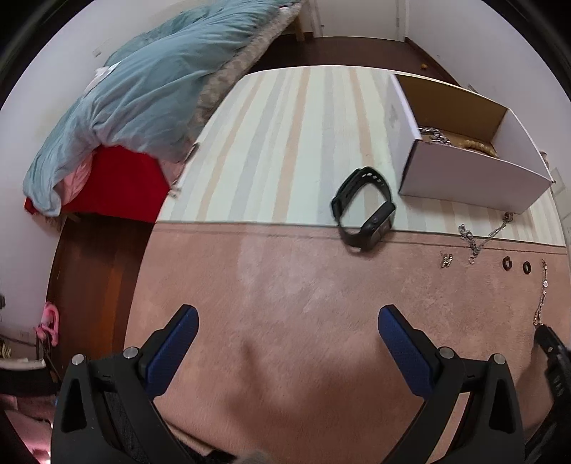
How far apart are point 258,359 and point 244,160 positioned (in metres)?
0.206

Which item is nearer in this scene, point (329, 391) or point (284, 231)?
point (329, 391)

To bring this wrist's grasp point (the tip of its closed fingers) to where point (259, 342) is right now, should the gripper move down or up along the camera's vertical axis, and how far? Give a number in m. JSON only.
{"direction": "down", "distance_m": 0.044}

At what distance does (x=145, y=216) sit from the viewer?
564 millimetres

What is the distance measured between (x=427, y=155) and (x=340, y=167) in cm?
9.5

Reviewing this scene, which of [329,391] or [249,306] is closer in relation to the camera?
[329,391]

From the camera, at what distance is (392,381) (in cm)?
12.8

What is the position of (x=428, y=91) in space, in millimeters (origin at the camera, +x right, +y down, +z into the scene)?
(161, -171, 166)

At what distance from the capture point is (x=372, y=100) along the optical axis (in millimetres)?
247

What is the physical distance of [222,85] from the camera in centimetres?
40.8

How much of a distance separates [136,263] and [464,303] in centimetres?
101.8

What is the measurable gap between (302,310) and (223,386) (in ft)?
0.310

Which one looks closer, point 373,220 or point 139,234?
point 373,220

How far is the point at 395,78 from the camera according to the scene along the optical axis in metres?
0.155

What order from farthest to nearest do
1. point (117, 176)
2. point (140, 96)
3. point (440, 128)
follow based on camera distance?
point (117, 176) > point (140, 96) > point (440, 128)

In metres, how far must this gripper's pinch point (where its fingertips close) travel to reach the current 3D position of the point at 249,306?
0.055

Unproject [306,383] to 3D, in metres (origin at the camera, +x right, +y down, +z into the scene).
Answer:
(0.015, 0.107, 0.141)

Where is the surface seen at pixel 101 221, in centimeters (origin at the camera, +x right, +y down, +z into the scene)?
(-109.3, -12.3, 94.6)

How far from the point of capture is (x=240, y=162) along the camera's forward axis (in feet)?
0.782

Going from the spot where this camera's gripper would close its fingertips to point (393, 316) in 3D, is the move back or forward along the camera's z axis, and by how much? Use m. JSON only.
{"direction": "back", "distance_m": 0.036}

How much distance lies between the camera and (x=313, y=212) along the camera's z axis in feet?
0.641

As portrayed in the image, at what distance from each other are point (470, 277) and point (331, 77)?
352 millimetres

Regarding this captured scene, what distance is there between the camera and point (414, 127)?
12.5cm

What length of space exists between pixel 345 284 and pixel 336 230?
47mm

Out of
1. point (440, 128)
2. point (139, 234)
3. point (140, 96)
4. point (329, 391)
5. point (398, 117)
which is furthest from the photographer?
point (139, 234)

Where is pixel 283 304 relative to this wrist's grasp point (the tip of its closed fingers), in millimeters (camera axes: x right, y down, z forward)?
(-3, 15, 39)

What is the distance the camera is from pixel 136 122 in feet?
0.819
